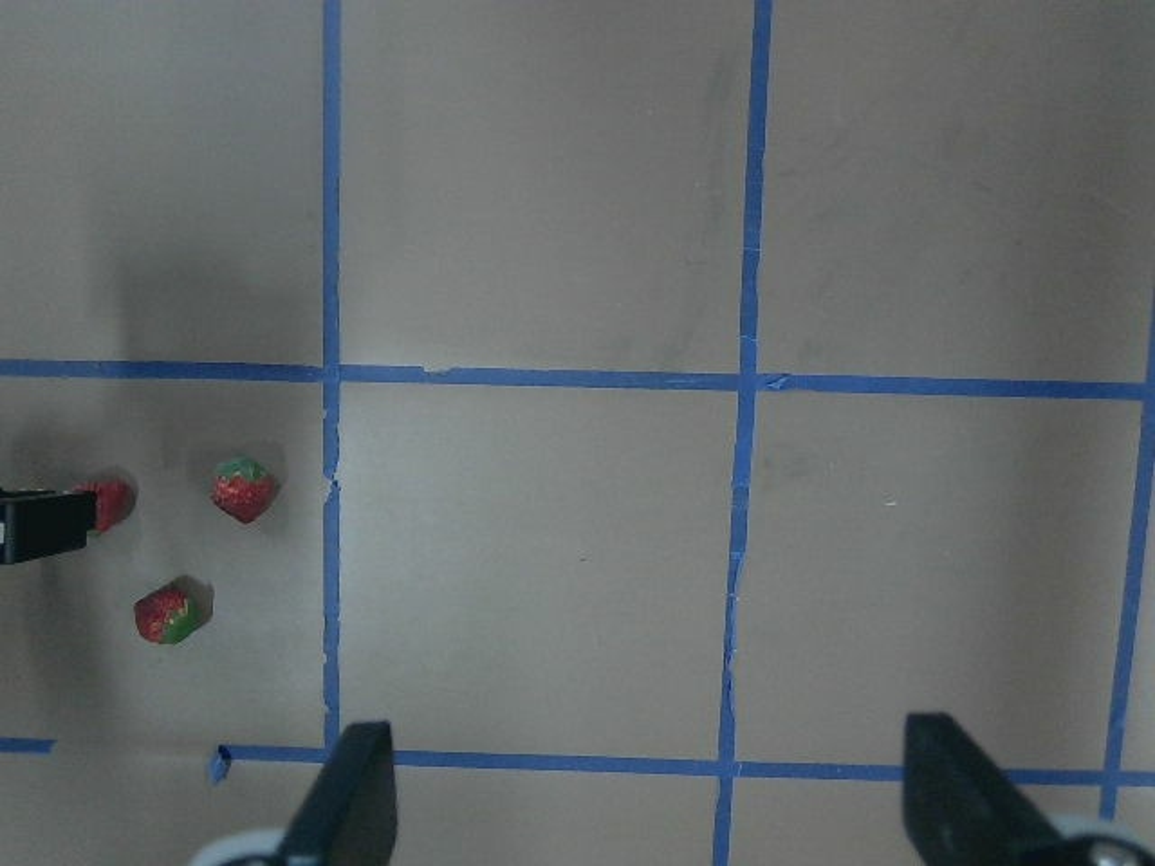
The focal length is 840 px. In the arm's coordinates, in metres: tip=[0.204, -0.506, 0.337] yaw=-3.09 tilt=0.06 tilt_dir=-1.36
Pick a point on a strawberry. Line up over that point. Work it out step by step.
Strawberry: pixel (246, 486)
Spot straight below the gripper: (613, 507)
Gap right in the picture ≈ -0.205 m
Gap up in the picture ≈ 0.021 m
Picture right, in the arm's axes = (cos(yaw), sin(yaw)) = (cos(-3.09), sin(-3.09)) = (-0.999, -0.052)
Picture up, in the arm's axes = (-sin(yaw), cos(yaw)) = (0.052, -0.999)
Move = gap right * picture right + gap up * picture up = -0.205 * (-0.999, -0.052) + 0.021 * (0.052, -0.999) = (0.206, -0.010) m
Goal = tip + move = (0.204, -0.506) + (0.206, -0.010) = (0.410, -0.516) m
Distance to move = sqrt(0.206^2 + (-0.010)^2) = 0.206 m
Lined up to begin with (within 0.02 m)? 0.206 >= 0.02, so no
